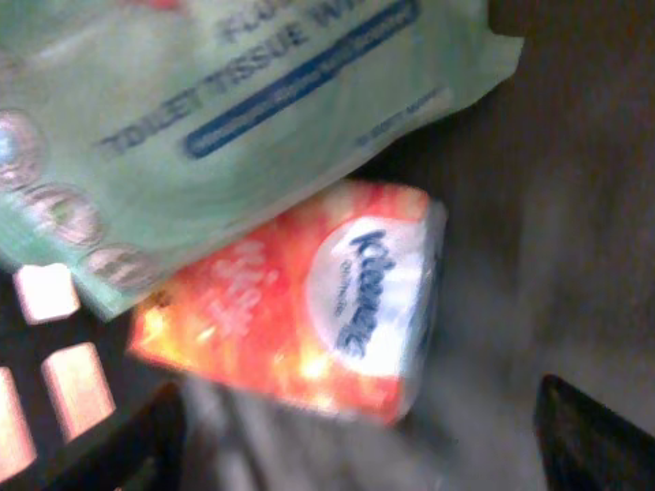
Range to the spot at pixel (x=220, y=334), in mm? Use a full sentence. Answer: The spot at pixel (x=220, y=334) has a depth from the camera of 110mm.
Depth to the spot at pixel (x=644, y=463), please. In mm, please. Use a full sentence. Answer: The range from the camera to the spot at pixel (x=644, y=463) is 58mm.
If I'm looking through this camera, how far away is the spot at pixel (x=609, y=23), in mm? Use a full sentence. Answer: The z-distance from the camera to the spot at pixel (x=609, y=23) is 101mm.
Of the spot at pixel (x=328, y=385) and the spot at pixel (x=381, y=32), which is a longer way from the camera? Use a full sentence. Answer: Between the spot at pixel (x=381, y=32) and the spot at pixel (x=328, y=385), the one that lies farther from the camera is the spot at pixel (x=328, y=385).
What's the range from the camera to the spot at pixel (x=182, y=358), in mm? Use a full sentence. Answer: From where the picture was taken, the spot at pixel (x=182, y=358) is about 115mm away.
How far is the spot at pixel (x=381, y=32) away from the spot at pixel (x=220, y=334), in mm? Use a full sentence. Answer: From the spot at pixel (x=381, y=32) to the spot at pixel (x=220, y=334) it is 77mm.
